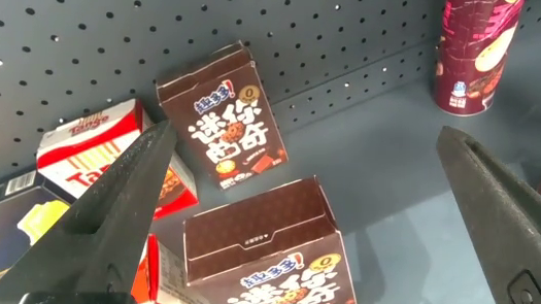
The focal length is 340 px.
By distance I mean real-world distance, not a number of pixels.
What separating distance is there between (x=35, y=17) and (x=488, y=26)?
384 mm

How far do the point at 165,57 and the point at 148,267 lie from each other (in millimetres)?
203

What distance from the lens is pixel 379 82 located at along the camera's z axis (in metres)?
0.426

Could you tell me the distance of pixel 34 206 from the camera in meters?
0.355

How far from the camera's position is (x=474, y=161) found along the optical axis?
0.316 feet

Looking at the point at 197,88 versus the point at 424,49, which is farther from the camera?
the point at 424,49

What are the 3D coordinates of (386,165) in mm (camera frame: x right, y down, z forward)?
(132, 15, 379)

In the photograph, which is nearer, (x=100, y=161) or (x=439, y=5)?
(x=100, y=161)

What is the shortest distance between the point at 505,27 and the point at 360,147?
18.3cm

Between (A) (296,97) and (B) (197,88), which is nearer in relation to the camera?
(B) (197,88)

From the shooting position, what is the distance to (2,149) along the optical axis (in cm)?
34.0

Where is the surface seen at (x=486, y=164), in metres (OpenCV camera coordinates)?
(0.063, 0.004, 0.096)

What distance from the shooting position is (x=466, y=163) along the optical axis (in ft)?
0.329

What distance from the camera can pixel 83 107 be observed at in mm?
339

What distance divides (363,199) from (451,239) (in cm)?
9.1

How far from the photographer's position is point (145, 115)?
0.340 meters

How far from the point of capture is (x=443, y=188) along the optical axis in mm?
347

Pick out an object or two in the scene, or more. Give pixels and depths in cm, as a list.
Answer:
- chocolate biscuit boxes [260,259]: 18.6 cm
